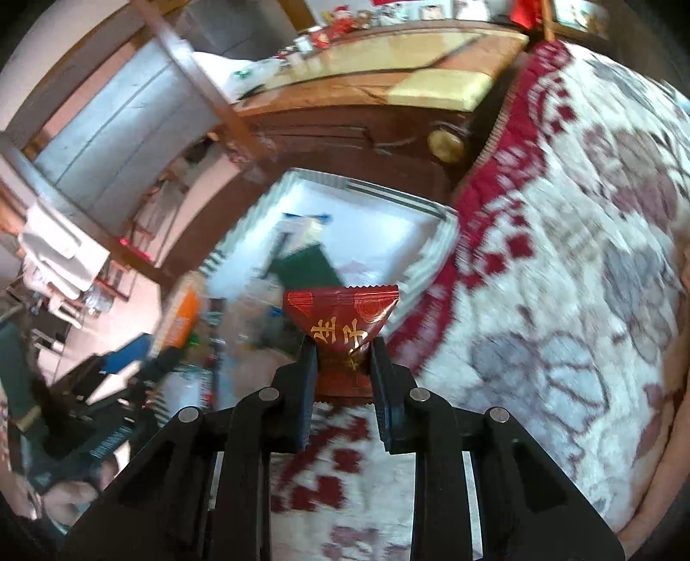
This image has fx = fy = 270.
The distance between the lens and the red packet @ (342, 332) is 10.5 cm.
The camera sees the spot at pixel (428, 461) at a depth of 5.0 cm.
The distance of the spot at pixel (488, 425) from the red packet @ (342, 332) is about 6.5 cm.
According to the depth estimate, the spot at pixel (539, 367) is 15.2 cm from the camera.
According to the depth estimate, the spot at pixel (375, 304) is 11.2 cm from the camera.
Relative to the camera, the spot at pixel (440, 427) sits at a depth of 6.1 cm.
